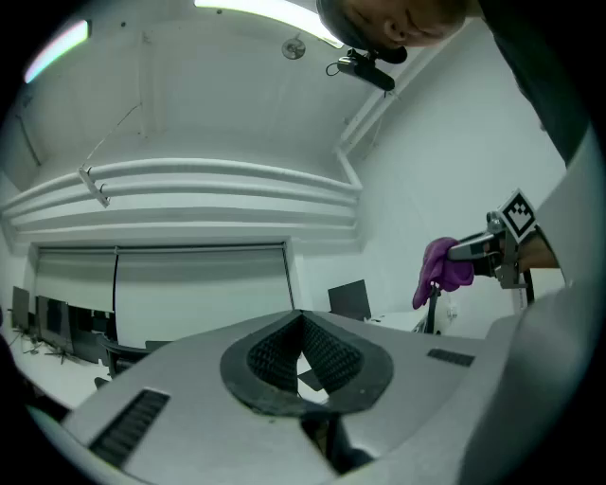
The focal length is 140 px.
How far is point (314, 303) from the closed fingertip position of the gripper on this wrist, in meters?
1.31

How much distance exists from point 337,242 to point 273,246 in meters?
0.78

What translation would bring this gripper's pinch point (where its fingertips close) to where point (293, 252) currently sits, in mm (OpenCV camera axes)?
(-93, 57, 1286)

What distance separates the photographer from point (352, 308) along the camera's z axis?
1.21m

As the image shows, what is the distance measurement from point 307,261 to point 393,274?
1061 mm

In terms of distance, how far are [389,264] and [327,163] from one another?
71.76 inches

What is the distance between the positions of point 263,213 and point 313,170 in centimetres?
120.0

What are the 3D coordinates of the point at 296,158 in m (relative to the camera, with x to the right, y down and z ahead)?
(-0.073, -1.249, 1.976)

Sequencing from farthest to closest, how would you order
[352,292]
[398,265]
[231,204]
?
[398,265] → [352,292] → [231,204]

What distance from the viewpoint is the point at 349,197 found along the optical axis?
1.57 m

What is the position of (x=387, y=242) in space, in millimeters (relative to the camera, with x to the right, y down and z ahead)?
(1058, 9, 1599)

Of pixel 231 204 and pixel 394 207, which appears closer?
pixel 231 204

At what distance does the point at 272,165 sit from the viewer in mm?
1704

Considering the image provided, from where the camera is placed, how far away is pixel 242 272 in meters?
1.29

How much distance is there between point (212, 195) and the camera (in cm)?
111.8

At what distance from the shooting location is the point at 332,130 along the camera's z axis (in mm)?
1838

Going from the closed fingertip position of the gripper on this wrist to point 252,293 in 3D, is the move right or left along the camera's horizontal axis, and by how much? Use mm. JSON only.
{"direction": "left", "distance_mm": 471}

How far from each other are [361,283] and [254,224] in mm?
1257

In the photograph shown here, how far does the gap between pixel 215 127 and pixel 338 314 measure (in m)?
2.56

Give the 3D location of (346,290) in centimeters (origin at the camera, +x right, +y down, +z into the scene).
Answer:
(40.2, 44.6, 122.3)

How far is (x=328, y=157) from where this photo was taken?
223.5 cm

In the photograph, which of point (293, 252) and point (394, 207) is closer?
point (293, 252)

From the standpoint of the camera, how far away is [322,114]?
1584mm

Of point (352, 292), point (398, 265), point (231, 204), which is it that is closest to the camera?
point (231, 204)

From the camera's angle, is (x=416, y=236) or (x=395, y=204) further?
(x=395, y=204)

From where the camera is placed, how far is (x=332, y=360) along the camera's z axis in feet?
0.22

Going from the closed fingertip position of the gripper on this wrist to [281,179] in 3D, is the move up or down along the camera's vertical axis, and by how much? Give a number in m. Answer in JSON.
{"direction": "up", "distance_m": 0.507}
